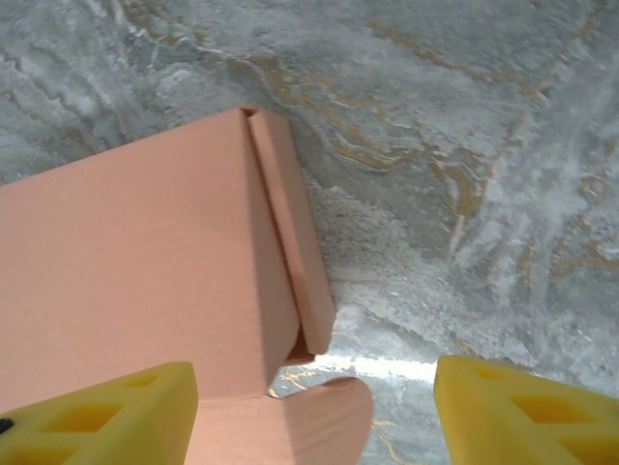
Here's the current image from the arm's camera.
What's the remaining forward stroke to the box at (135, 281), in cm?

About 5 centimeters.

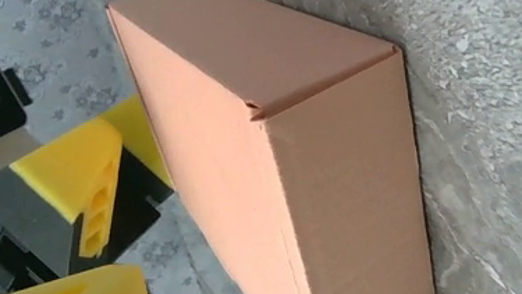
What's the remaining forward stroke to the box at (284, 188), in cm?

About 3 centimeters.

